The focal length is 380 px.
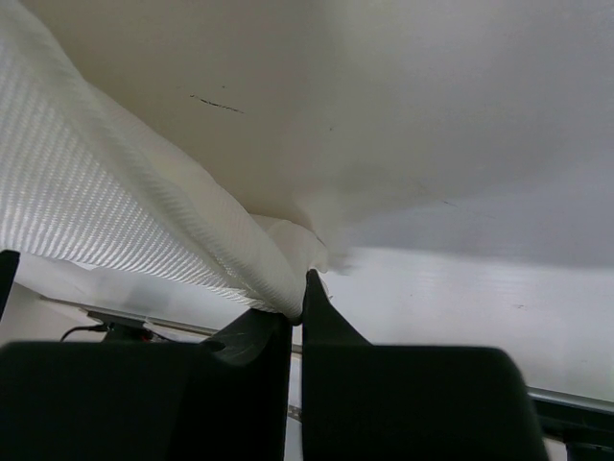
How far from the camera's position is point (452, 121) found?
0.091m

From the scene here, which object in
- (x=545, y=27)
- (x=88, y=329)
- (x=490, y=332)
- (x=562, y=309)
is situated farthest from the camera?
(x=88, y=329)

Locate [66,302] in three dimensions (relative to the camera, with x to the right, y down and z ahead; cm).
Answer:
(-43.7, 13.0, 65.5)

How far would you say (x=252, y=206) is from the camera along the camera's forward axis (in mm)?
158

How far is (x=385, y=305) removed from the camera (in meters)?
0.201

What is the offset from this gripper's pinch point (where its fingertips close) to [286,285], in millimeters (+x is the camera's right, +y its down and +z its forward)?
(-3, -1, -30)

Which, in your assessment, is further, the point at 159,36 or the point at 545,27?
the point at 159,36

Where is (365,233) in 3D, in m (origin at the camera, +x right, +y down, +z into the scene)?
(0.019, 0.002, 0.147)

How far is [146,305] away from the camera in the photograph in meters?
0.433

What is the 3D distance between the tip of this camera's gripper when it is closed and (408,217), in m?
0.048

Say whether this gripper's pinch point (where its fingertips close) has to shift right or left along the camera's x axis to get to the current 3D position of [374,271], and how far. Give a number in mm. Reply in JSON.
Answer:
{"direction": "right", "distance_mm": 33}

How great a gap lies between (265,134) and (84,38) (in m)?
0.057

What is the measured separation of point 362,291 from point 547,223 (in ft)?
0.334

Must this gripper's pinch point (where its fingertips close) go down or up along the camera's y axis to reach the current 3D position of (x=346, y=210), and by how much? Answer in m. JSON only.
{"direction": "up", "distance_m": 0.025}

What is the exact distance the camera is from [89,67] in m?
0.116

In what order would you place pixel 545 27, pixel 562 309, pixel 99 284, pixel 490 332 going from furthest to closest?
pixel 99 284 → pixel 490 332 → pixel 562 309 → pixel 545 27

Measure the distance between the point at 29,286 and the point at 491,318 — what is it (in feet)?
2.527

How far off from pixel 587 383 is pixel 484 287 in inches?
4.39

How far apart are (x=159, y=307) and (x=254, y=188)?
1.076 ft

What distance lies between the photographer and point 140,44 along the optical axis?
0.102 m

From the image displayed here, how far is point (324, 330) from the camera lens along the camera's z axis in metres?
0.086

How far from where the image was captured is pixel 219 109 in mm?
114

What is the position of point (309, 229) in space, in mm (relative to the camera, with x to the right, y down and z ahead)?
(-3, 1, 158)

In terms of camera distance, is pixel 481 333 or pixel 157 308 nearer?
pixel 481 333

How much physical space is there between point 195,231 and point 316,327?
39 millimetres

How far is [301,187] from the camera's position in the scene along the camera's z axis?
5.32 inches

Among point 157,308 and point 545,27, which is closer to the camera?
point 545,27
